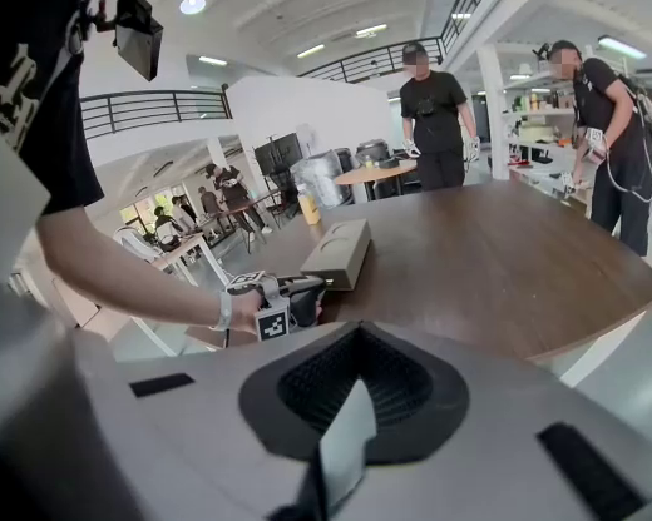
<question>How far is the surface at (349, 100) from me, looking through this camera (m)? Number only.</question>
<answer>3.0</answer>
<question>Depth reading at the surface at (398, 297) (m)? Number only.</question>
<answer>0.4</answer>
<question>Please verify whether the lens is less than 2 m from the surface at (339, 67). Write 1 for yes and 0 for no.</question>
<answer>0</answer>
